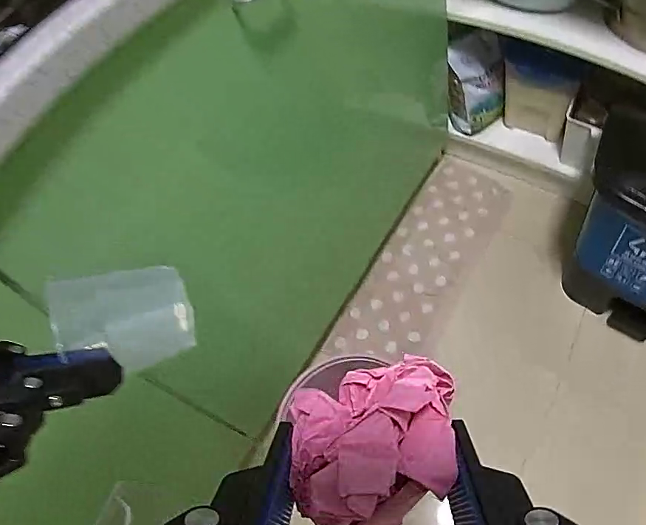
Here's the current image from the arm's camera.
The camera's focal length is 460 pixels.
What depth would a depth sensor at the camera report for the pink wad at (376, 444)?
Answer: 4.1 in
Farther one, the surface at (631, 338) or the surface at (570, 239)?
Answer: the surface at (570, 239)
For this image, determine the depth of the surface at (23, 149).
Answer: 10.5 in
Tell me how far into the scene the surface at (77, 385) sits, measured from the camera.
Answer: 6.6 in
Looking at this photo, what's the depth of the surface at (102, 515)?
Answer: 17.9 in
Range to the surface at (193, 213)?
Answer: 18.1 in
